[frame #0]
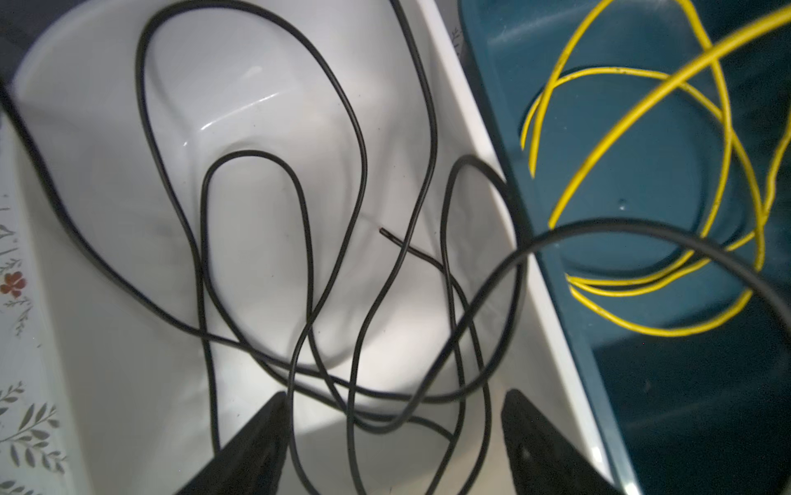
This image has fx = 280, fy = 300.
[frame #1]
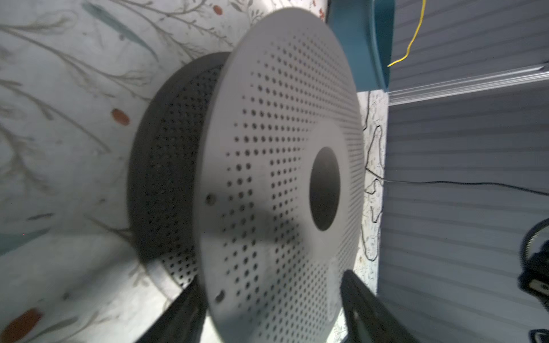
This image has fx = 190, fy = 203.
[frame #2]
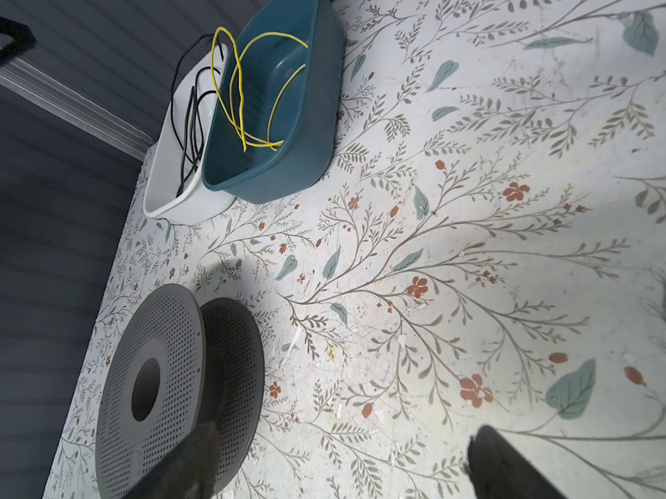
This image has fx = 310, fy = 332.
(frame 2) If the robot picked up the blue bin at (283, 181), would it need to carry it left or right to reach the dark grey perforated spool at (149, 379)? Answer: left
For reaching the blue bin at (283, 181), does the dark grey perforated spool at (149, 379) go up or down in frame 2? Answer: up
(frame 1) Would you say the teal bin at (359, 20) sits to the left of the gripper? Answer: no
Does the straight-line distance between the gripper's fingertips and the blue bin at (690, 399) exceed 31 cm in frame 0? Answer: no
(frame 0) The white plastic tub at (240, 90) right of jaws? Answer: no
